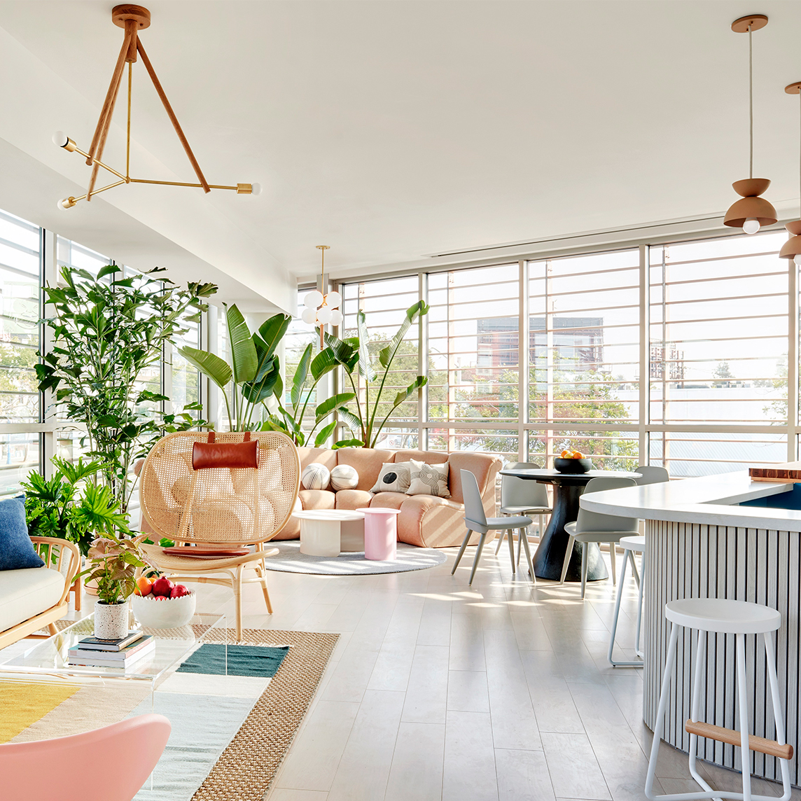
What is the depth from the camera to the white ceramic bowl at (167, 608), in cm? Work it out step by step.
Edges: (132, 610), (195, 609)
True size parallel to the image plane ≈ 25.8 cm
Size in the image = √((195 − 132)² + (610 − 609)²) = 63 px
Focal length ≈ 790 px
Depth = focal length × true size / size in the image = 790 × 25.8 / 63 = 323.5 cm
